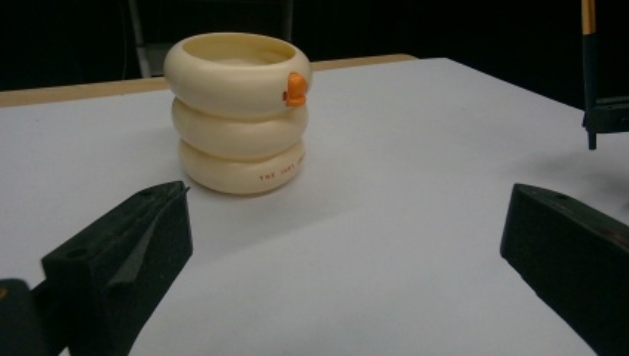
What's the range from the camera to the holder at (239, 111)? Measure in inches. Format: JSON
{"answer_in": 8.1}
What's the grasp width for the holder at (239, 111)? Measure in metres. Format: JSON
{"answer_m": 0.096}
